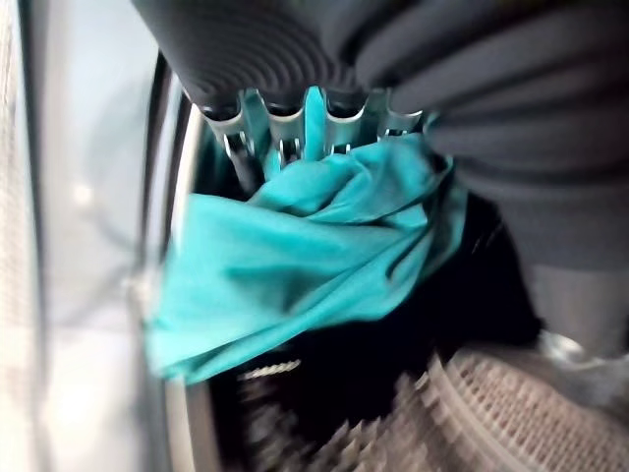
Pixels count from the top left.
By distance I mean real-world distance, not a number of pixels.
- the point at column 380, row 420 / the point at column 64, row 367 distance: 6.9 inches
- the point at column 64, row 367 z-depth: 6.8 inches
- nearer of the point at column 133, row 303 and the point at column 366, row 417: the point at column 366, row 417
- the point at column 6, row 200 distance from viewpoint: 6.6 inches
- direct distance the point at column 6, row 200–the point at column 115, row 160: 2.9 inches
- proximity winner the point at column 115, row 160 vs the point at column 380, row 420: the point at column 380, row 420
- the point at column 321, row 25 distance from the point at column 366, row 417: 5.2 inches
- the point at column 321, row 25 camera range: 1.9 inches
